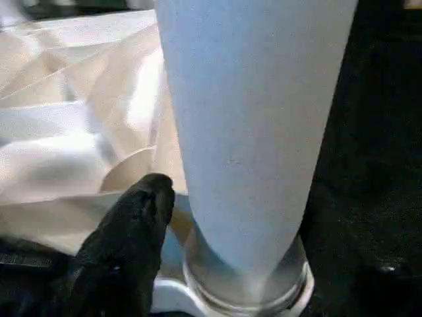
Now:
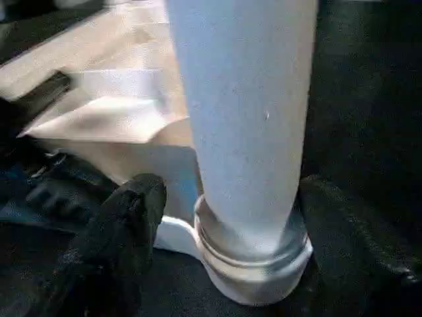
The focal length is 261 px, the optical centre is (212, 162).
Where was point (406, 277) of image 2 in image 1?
on the gripper
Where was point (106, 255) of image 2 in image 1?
on the gripper
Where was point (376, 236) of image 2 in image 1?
on the gripper
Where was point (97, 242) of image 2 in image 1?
on the gripper
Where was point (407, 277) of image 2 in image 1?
on the gripper
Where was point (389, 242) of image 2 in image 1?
on the gripper
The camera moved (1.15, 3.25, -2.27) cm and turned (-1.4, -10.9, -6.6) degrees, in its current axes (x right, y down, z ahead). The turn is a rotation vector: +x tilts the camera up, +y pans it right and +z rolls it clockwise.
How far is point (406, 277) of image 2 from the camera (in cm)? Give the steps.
Same point in image 1: it moves with the camera, so can't triangulate
Depth by eye: about 5.3 cm
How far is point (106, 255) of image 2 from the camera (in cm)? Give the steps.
Same point in image 1: it moves with the camera, so can't triangulate
Depth by eye: about 6.7 cm
